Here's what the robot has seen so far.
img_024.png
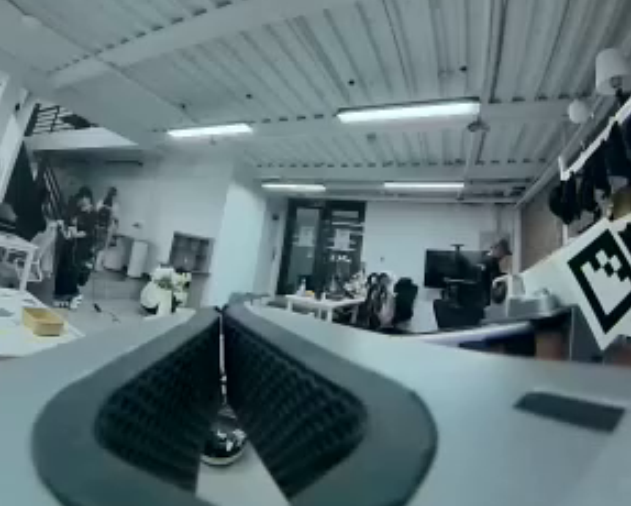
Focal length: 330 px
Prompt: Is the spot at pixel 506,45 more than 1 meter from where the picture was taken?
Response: Yes

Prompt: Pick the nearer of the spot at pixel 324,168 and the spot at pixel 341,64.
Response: The spot at pixel 341,64

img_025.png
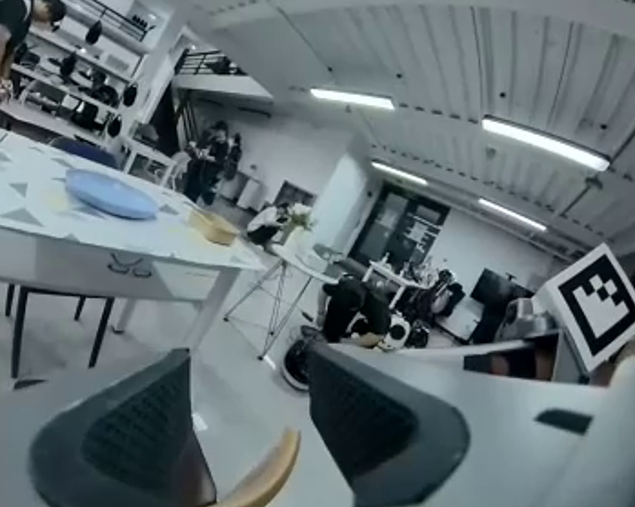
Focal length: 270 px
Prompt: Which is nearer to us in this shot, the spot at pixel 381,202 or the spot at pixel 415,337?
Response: The spot at pixel 415,337

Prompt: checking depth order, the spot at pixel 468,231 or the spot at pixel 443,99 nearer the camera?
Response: The spot at pixel 443,99

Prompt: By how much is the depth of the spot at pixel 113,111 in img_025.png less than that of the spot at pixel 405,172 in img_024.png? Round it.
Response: 3.1 meters

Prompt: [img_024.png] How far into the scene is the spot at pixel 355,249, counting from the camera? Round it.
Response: Roughly 6.2 meters

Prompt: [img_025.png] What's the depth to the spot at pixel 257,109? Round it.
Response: Roughly 5.3 meters

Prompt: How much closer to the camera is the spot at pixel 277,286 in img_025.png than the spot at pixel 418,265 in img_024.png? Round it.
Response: 3.2 meters

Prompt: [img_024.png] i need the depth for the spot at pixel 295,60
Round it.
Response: Roughly 2.6 meters

